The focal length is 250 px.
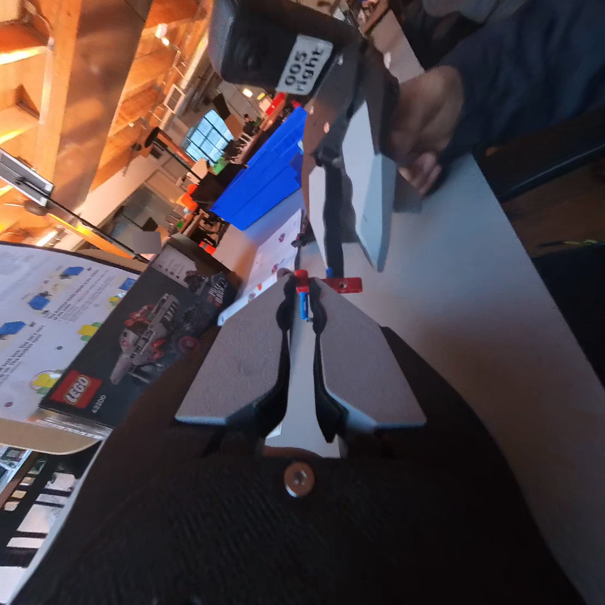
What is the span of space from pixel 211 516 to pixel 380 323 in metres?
0.17

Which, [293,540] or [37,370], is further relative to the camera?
[37,370]

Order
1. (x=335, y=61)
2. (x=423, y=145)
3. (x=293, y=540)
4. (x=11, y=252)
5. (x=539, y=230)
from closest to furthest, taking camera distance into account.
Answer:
(x=293, y=540) → (x=335, y=61) → (x=423, y=145) → (x=11, y=252) → (x=539, y=230)

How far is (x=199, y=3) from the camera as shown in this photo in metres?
4.88

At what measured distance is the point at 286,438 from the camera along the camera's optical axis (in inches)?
7.63

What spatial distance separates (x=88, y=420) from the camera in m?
0.25

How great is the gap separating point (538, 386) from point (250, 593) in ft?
0.43

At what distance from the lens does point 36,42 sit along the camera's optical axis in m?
3.10

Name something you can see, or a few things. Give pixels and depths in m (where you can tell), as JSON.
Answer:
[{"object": "small red bent beam", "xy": [340, 284]}, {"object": "open instruction booklet", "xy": [49, 311], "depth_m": 0.413}]

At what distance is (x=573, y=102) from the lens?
20.2 cm

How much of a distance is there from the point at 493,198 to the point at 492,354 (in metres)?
0.12

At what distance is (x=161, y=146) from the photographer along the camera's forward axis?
434.5cm

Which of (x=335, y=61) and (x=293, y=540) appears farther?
(x=335, y=61)

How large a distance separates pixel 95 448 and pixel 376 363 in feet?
6.55

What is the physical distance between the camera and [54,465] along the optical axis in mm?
1295

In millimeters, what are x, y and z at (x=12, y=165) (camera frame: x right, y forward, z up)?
(-1927, 1684, 909)

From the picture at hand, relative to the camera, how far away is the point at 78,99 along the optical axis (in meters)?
3.69

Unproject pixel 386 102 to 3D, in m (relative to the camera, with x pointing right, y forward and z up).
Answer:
(0.047, 0.143, 0.113)
